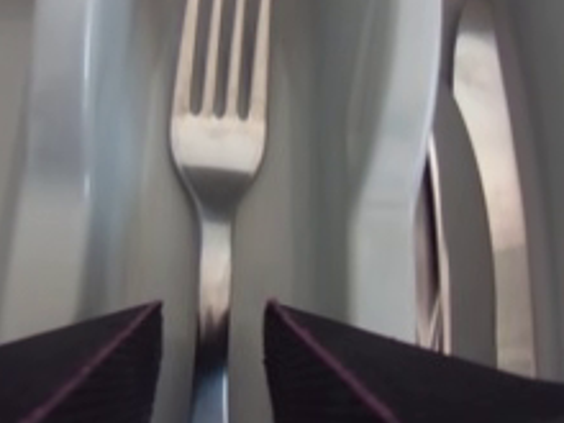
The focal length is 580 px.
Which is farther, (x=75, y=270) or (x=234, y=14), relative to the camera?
(x=234, y=14)

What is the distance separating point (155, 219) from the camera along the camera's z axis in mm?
128

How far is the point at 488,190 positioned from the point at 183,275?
8.2 cm

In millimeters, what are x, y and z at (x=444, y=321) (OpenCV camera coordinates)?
(39, 27, 135)

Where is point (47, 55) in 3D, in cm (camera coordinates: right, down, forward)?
(-4.1, -2.7, 9.4)

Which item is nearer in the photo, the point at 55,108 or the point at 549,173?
the point at 55,108

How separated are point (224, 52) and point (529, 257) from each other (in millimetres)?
95

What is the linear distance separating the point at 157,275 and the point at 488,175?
3.53 inches

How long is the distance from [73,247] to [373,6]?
7.5cm

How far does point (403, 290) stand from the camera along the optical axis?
0.115 m

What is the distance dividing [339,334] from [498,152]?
3.67 inches

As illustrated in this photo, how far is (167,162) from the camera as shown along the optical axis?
0.132 meters

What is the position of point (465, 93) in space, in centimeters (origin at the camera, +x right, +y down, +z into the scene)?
(5.2, -3.2, 15.8)

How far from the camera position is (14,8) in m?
0.135

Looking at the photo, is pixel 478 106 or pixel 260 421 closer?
pixel 260 421

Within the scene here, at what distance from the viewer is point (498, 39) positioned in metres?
0.165

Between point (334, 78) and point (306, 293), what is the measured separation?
0.047m

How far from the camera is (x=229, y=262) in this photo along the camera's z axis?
12.7 centimetres

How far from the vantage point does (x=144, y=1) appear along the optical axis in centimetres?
14.3

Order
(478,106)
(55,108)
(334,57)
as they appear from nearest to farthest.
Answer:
1. (55,108)
2. (334,57)
3. (478,106)

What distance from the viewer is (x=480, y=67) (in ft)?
0.530

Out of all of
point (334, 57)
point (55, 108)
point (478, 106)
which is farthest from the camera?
point (478, 106)

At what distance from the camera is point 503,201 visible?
0.149m
